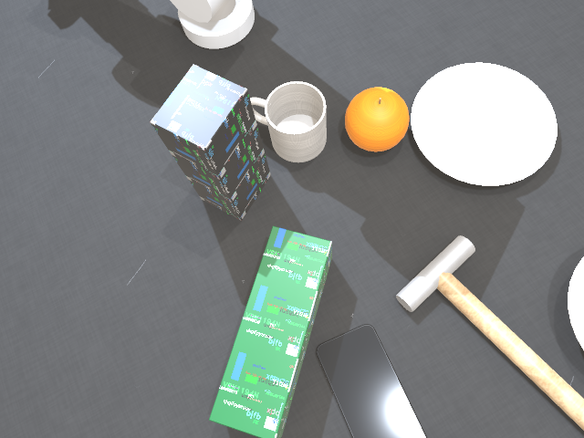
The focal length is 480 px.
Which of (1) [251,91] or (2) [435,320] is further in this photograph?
(1) [251,91]

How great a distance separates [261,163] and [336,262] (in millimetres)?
157

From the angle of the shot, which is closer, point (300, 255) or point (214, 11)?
point (300, 255)

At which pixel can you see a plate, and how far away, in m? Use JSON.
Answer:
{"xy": [484, 124], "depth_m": 0.652}

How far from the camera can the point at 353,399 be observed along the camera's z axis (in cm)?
54.2

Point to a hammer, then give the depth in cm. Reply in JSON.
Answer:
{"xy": [488, 324], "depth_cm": 54.2}

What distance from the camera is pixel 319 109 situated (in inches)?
25.02

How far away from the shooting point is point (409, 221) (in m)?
0.617

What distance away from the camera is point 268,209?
638mm

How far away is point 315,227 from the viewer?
62.4 cm

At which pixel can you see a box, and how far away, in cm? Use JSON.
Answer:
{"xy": [273, 335], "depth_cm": 50.8}

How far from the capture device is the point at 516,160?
2.048 feet

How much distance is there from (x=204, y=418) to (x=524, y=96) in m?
0.589

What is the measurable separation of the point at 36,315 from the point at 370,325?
1.395ft

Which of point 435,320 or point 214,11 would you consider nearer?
point 435,320

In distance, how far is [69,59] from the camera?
75.0 cm

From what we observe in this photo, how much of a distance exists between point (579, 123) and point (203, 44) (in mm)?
551

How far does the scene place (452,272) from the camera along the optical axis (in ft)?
1.878

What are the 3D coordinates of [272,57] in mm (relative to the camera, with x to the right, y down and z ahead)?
(-30, -245, 722)

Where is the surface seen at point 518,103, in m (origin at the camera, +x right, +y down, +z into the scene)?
(0.312, -0.159, 0.654)
